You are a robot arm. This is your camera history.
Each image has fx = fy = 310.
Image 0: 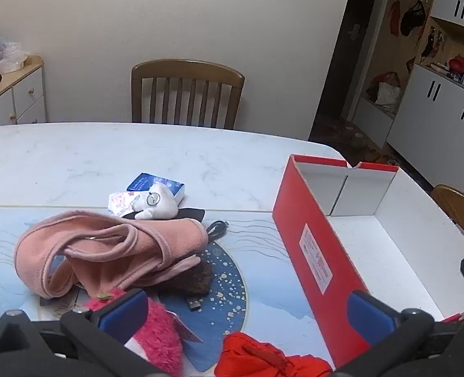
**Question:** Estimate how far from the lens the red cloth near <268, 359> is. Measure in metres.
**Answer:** 0.212

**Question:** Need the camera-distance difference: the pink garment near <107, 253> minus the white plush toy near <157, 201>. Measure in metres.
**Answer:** -0.121

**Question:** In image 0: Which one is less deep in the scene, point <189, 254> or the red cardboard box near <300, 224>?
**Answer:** point <189, 254>

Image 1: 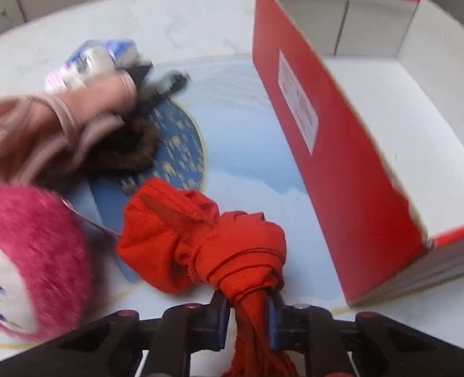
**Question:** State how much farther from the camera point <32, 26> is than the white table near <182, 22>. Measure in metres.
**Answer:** 0.062

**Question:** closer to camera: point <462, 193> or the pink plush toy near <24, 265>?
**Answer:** pink plush toy near <24, 265>

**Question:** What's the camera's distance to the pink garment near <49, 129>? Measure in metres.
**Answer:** 0.184

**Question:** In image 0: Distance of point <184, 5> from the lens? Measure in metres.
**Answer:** 1.056

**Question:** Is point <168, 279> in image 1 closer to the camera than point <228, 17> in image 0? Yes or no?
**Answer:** yes

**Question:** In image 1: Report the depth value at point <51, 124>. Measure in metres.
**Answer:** 0.182

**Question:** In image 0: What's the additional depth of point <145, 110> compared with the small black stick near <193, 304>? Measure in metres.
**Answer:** 0.925

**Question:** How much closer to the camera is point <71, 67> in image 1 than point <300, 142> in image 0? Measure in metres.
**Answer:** 0.414

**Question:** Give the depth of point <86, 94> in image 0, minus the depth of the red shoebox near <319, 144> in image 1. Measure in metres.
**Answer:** 1.006

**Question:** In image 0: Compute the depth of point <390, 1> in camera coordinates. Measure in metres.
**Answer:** 2.282

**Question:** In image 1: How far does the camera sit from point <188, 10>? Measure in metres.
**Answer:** 0.416

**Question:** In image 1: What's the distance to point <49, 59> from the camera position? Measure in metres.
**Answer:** 0.365

